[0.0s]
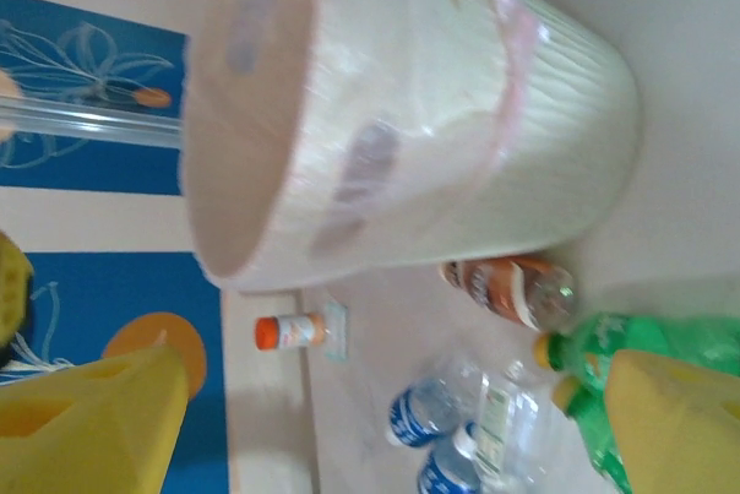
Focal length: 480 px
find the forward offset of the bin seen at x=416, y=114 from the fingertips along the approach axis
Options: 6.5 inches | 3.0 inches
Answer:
6.5 inches
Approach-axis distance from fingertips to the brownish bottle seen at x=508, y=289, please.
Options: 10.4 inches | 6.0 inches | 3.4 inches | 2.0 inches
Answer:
10.4 inches
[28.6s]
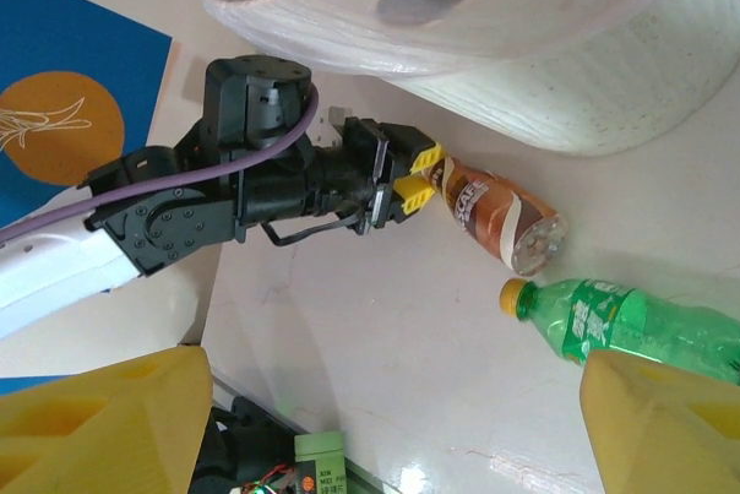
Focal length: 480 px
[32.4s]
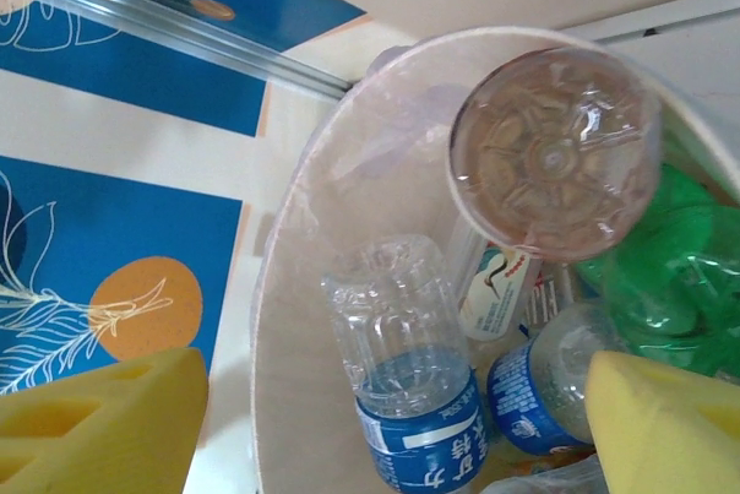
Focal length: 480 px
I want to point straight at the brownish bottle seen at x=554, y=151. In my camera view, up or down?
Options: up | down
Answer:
up
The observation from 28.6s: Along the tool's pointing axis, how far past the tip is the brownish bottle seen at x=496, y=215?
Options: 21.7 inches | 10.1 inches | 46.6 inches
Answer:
10.1 inches
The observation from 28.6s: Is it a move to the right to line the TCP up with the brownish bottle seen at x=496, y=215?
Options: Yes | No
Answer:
Yes
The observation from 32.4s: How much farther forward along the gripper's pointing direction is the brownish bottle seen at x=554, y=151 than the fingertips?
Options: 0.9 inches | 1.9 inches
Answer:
1.9 inches
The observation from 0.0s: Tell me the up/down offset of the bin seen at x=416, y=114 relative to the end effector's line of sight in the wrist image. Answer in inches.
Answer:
0.1 inches up
